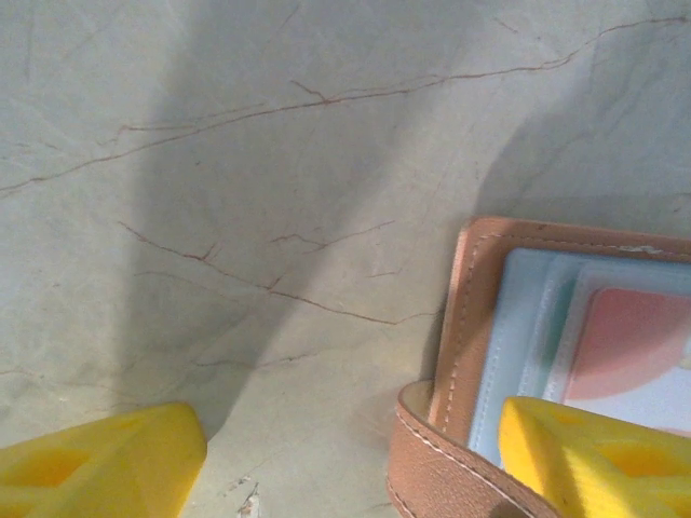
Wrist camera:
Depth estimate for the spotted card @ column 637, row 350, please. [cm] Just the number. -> 9.1
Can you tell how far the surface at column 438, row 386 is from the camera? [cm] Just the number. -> 10.2
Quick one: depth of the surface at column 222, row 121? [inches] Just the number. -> 3.1
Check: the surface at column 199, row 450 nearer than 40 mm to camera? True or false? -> False.
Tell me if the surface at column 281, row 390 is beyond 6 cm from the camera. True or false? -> True.
